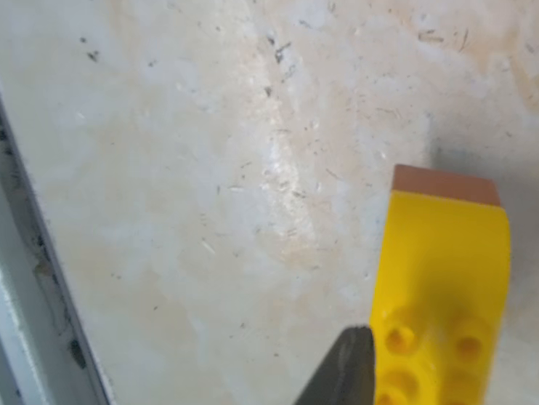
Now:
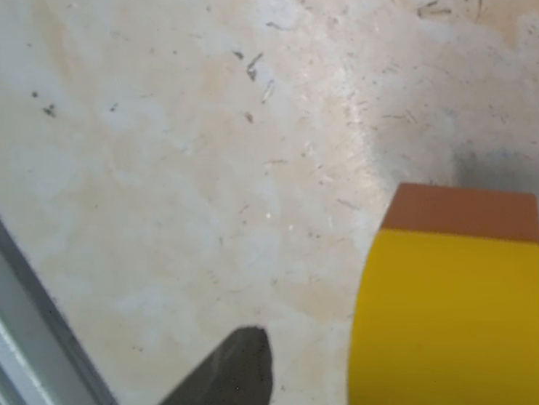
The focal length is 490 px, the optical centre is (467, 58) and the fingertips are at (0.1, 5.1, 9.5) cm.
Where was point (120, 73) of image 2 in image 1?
[166, 36]
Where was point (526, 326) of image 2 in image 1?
[497, 263]
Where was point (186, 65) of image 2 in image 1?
[225, 41]
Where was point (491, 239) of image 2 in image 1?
[477, 203]
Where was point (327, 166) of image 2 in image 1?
[323, 141]
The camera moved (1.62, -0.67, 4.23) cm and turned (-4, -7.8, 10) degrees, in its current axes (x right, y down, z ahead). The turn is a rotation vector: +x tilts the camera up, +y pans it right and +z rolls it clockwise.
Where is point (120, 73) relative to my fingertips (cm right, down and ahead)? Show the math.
Same point in image 1: (166, 36)
Lens distortion: small
With the camera's turn undone = (166, 36) rotated by (4, 7.8, -10) degrees = (248, 48)
Shift in x = 248 - 120 = 128 px
Pixels from centre = 248 - 467 = -219 px
Depth = (focal length · move right - pixels from centre · move ahead) / shift = (490 · 1.62 - (-219) · 4.23) / 128 = (793.8 - (-926.37)) / 128 = 1720.17 / 128 = 13.4 cm
Right of the camera = (x - centre x) · depth / focal length = (120 - 467) · 13.4 / 490 = -9.5 cm
Down from the camera = (y - centre y) · depth / focal length = (73 - 58) · 13.4 / 490 = 0.4 cm
From the fingertips = (right, down, depth) - fingertips = (-9.5, 0.4, 13.4) - (0.1, 5.1, 9.5) = (-9.6, -4.7, 3.9) cm
Between the fingers? no
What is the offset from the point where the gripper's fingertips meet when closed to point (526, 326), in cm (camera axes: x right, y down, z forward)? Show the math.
Same point in image 1: (497, 263)
Lens distortion: small
With the camera's turn undone = (497, 263) rotated by (4, 7.8, -10) degrees = (595, 214)
Shift in y = 214 - 326 = -112 px
Pixels from centre = 214 - 58 = 156 px
Depth = (focal length · move down - pixels from centre · move ahead) / shift = (490 · (-0.67) - 156 · 4.23) / (-112) = (-328.3 - 659.88) / (-112) = -988.18 / (-112) = 8.8 cm
Right of the camera ≈ 1.1 cm
Down from the camera ≈ 4.5 cm
From the fingertips = (right, down, depth) - fingertips = (1.1, 4.5, 8.8) - (0.1, 5.1, 9.5) = (1.0, -0.6, -0.7) cm
Between the fingers? yes
